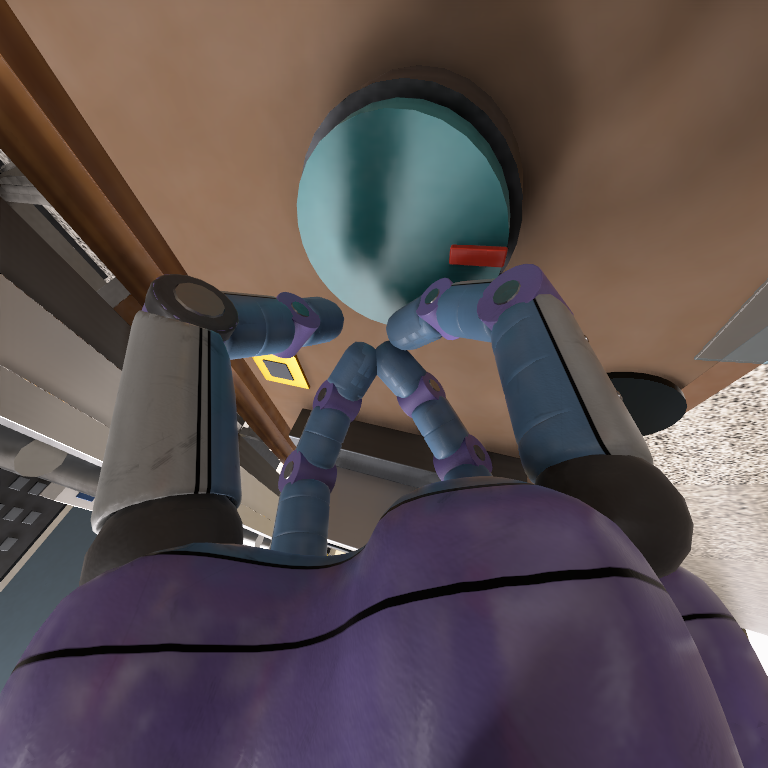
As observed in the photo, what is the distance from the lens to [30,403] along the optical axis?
0.392 metres

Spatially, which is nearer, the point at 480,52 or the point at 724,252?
the point at 480,52

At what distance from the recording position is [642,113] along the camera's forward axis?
0.111 meters

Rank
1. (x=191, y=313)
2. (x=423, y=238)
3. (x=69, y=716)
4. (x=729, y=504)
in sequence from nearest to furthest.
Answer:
(x=69, y=716) → (x=191, y=313) → (x=423, y=238) → (x=729, y=504)

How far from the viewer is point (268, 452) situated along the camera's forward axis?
3.638m

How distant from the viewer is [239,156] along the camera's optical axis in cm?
16.4

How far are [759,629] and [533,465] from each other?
7.488m

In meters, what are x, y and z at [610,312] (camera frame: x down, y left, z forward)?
(-0.043, -0.138, 0.177)

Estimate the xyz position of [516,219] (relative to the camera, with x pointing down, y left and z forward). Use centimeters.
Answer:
(-7.3, -5.9, 12.9)

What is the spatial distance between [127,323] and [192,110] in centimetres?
54.0

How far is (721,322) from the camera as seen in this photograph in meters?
0.164

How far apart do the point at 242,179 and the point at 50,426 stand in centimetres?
49.8

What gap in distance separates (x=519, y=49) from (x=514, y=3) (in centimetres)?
1.2

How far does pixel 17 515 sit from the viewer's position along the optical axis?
1.498 m

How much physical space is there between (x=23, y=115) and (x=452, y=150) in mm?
514

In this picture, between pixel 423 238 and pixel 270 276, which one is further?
pixel 270 276

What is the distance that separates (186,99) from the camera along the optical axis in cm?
14.9

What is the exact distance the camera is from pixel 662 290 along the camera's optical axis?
6.26 inches

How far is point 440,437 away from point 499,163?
120 mm

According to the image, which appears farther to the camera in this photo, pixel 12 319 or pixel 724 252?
pixel 12 319

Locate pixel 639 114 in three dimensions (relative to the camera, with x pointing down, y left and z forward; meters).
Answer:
(-0.103, -0.098, 0.112)

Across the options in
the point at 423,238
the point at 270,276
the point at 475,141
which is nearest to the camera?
the point at 475,141

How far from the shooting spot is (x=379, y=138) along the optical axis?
107 mm
